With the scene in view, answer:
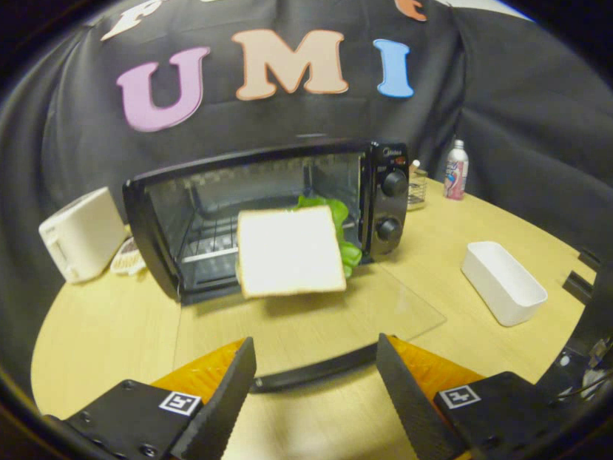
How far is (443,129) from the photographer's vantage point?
2.801ft

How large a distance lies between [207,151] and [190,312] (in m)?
0.573

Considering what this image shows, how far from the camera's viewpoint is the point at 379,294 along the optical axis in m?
0.281

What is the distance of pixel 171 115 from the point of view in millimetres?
558

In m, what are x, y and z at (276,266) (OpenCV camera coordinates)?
(-0.027, 0.037, 0.215)

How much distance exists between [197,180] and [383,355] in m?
0.225

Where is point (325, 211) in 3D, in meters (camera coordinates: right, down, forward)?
(0.019, -0.022, 0.245)

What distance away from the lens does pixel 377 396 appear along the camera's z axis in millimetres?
150

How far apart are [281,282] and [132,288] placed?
11.40 inches

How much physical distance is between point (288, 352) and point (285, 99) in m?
0.746

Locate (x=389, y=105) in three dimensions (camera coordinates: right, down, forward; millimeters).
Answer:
(297, -536, 748)

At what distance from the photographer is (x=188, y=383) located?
0.076 metres

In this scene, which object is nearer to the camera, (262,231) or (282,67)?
(262,231)

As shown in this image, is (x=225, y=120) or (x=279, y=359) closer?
(x=279, y=359)

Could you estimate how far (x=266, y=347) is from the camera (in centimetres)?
21.4

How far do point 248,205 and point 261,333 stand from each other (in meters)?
0.282

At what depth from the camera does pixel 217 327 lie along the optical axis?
0.240m

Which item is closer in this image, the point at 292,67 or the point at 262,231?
the point at 262,231

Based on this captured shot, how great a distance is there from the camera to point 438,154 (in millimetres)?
916

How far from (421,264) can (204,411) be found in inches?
14.25

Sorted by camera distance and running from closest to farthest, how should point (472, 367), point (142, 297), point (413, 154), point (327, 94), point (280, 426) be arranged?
point (280, 426) < point (472, 367) < point (142, 297) < point (327, 94) < point (413, 154)

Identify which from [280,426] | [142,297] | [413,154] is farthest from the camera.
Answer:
[413,154]

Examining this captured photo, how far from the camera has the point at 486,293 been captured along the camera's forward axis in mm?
224
